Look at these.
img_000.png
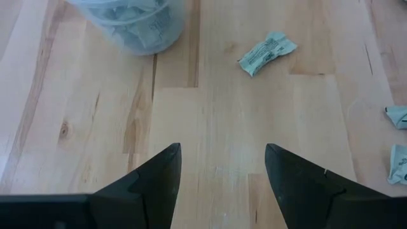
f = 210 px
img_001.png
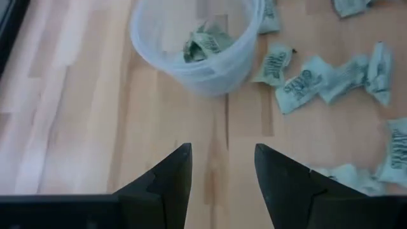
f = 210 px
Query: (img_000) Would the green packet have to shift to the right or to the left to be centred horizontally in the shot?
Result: left
